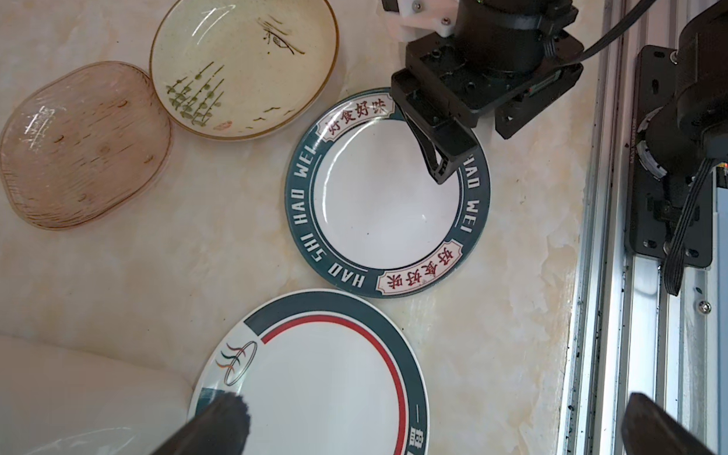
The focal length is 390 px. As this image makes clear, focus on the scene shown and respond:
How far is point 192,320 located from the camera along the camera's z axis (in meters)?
0.37

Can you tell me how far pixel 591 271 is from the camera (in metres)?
0.31

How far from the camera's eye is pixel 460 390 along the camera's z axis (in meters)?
0.32

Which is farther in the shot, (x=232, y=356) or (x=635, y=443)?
(x=232, y=356)

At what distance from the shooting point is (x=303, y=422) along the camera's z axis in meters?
0.34

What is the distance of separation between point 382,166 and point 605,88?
0.23 m

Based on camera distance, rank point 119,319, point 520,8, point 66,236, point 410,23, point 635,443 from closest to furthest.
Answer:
point 635,443 → point 520,8 → point 410,23 → point 119,319 → point 66,236

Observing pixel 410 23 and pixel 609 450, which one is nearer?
pixel 410 23

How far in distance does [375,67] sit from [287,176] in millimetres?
137

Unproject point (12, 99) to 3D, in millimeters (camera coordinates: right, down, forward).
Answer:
(-349, -125, 456)

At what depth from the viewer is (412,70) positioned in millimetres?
235

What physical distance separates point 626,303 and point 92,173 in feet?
1.62

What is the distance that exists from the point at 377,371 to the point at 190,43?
0.35 metres

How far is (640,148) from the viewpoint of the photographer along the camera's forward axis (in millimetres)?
310

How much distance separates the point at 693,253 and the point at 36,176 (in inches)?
23.22

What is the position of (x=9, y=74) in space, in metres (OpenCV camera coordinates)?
(-0.359, -0.152, 0.463)

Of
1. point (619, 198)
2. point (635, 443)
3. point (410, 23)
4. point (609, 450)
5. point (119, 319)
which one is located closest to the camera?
point (635, 443)

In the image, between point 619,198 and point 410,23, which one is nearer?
point 410,23

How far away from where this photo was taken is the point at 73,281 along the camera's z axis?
0.40 meters

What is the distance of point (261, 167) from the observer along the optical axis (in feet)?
1.28

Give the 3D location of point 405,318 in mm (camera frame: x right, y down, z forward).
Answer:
(38, 70, 337)

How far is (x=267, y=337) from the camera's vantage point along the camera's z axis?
349 mm

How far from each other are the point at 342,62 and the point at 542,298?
0.946 feet
